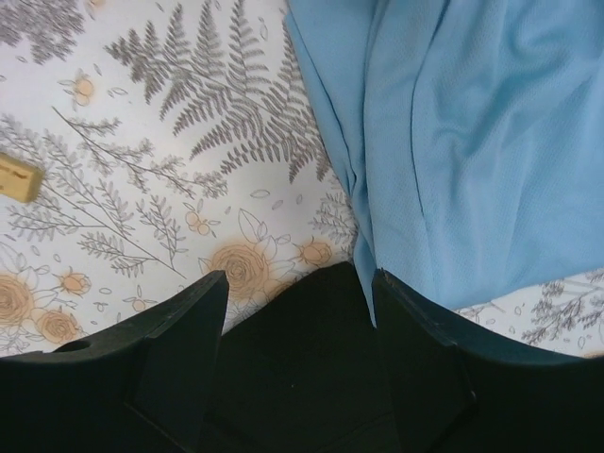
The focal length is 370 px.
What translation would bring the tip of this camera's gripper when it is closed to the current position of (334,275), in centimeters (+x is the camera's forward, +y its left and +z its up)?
(9.7, -2.3, -1.0)

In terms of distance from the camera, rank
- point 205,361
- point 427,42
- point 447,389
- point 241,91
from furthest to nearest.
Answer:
point 241,91
point 427,42
point 205,361
point 447,389

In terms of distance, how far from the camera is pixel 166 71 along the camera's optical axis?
0.229 metres

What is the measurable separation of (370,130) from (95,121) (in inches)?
6.85

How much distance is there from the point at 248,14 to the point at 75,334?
9.93 inches

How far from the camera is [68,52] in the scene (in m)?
0.227

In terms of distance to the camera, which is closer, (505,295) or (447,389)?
(447,389)

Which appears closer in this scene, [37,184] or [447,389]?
[447,389]

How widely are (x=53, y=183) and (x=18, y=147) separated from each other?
1.20 inches

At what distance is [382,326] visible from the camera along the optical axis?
0.433 feet

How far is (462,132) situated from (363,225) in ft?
0.257

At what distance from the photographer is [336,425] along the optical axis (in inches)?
10.46

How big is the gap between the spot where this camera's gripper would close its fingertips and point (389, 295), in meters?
0.041

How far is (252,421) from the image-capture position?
0.879 ft

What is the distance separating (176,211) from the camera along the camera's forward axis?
25.0cm

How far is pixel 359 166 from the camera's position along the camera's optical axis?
227 mm

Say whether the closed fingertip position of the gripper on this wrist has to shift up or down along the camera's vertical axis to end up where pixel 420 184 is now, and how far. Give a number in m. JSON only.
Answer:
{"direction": "up", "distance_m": 0.045}

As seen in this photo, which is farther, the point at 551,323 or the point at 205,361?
the point at 551,323

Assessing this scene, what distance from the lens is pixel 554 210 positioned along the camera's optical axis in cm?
23.1

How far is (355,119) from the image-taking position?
0.221 metres

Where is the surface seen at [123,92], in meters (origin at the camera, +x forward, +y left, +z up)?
(0.232, 0.113, 0.087)

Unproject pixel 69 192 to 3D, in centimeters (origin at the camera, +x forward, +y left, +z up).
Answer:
(24.7, 15.7, 2.6)

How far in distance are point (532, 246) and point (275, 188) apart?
0.171 m

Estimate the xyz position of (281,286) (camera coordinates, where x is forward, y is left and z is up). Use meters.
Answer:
(0.262, 0.015, -0.039)

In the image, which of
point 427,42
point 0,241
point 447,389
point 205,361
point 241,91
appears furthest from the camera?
point 0,241

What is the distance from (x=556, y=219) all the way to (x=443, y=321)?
0.632ft

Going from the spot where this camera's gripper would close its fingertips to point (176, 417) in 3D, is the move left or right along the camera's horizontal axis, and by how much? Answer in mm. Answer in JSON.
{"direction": "left", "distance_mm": 30}
